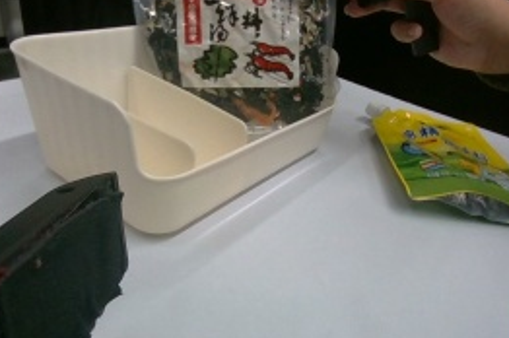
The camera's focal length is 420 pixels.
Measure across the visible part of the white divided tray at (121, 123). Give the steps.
Real size ~ 17.0 cm
Edges: (24, 82), (261, 178)
Size in pixels = sqrt((261 - 24)**2 + (178 - 82)**2) = 256 px
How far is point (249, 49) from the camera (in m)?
0.343
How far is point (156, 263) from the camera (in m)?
0.251
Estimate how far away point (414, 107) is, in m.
0.569
